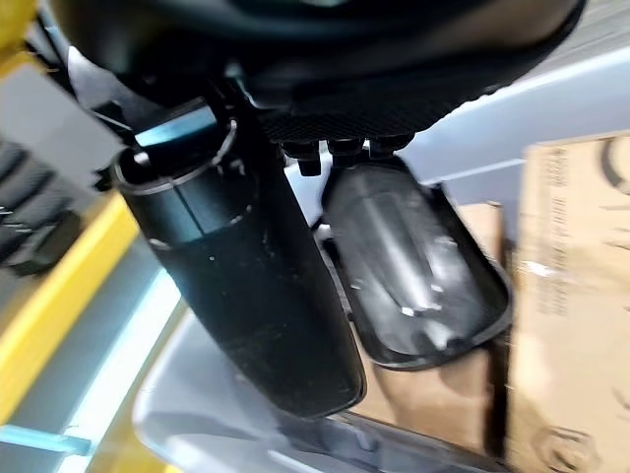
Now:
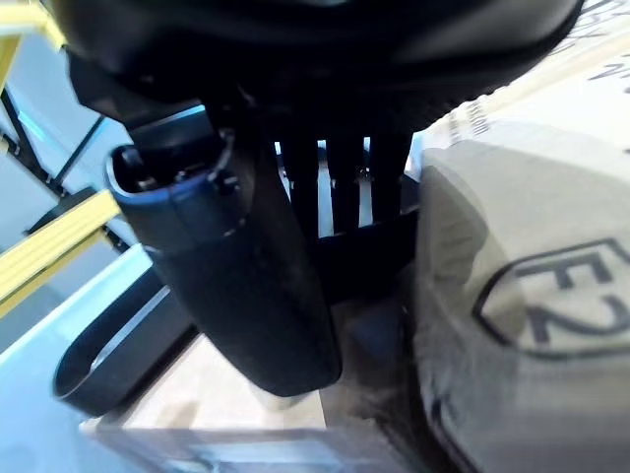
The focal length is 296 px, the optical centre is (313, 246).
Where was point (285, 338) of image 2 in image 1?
on the gripper
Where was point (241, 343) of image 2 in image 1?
on the gripper
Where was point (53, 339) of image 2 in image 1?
hidden
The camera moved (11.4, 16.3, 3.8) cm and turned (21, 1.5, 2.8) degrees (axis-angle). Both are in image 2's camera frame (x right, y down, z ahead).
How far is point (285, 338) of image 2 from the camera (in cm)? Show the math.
In image 1: it moves with the camera, so can't triangulate
Depth by eye ≈ 7.5 cm
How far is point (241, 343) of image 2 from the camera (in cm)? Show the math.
In image 1: it moves with the camera, so can't triangulate
Depth by eye ≈ 7.5 cm
